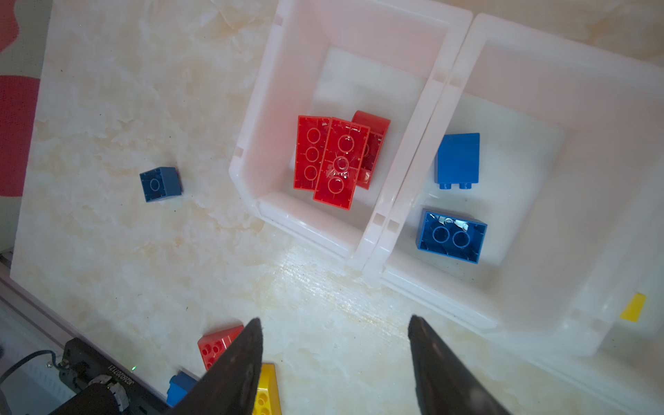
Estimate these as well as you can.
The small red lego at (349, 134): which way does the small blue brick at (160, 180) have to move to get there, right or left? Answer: Right
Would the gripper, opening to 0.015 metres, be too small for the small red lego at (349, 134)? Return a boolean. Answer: True
